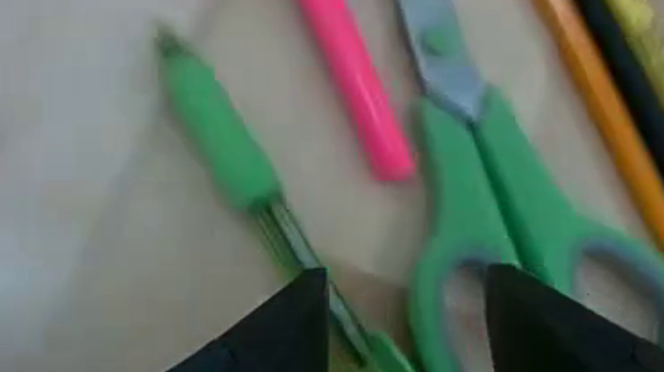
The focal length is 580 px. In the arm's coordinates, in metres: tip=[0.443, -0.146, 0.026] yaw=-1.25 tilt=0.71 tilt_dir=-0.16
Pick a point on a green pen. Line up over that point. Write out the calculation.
Green pen: at (219, 140)
Going straight down, the gripper lands at: (364, 305)
Gap right in the picture ≈ -0.035 m
Gap up in the picture ≈ 0.033 m
Picture right, in the arm's axes = (cos(yaw), sin(yaw)) = (cos(-1.25), sin(-1.25)) = (0.315, -0.949)
Picture up, in the arm's axes = (-sin(yaw), cos(yaw)) = (0.949, 0.315)
Move = gap right × picture right + gap up × picture up = -0.035 × (0.315, -0.949) + 0.033 × (0.949, 0.315) = (0.020, 0.044) m
Target = tip + move = (0.443, -0.146) + (0.020, 0.044) = (0.463, -0.102) m
Length of the move = √(0.020² + 0.044²) = 0.048 m
Already lined up (within 0.02 m)? 0.048 ≥ 0.02, so no
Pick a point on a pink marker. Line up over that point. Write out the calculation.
Pink marker: at (324, 29)
Going straight down, the gripper lands at: (364, 305)
Gap right in the picture ≈ -0.013 m
Gap up in the picture ≈ 0.063 m
Picture right, in the arm's axes = (cos(yaw), sin(yaw)) = (cos(-1.25), sin(-1.25)) = (0.315, -0.949)
Picture up, in the arm's axes = (-sin(yaw), cos(yaw)) = (0.949, 0.315)
Move = gap right × picture right + gap up × picture up = -0.013 × (0.315, -0.949) + 0.063 × (0.949, 0.315) = (0.056, 0.032) m
Target = tip + move = (0.443, -0.146) + (0.056, 0.032) = (0.499, -0.114) m
Length of the move = √(0.056² + 0.032²) = 0.064 m
Already lined up (within 0.02 m)? 0.064 ≥ 0.02, so no
